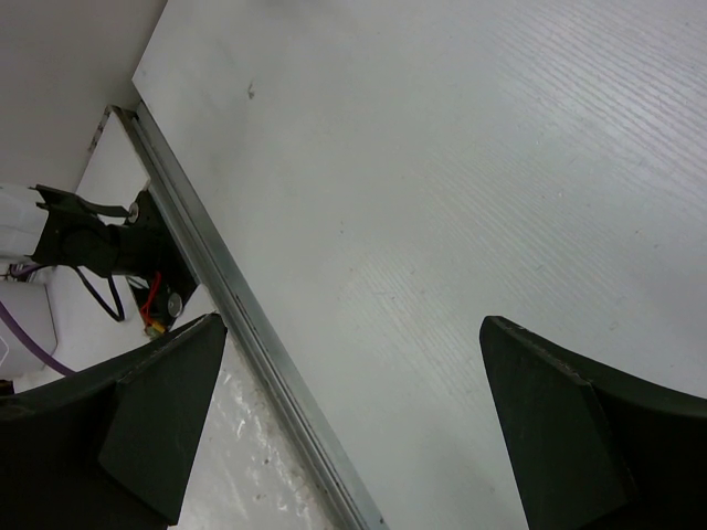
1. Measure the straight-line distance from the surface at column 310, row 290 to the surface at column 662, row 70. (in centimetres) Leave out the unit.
29.6
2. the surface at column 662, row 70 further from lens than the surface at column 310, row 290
No.
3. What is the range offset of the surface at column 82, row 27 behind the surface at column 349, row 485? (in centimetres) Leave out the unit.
23.4
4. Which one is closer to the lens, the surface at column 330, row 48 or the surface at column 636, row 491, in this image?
surface at column 636, row 491
